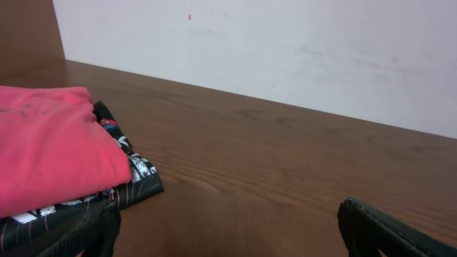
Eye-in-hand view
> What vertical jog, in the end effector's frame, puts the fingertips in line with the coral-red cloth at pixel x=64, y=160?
It's 60 mm down in the gripper's frame.
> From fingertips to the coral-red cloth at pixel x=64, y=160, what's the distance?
About 219 mm straight-line.
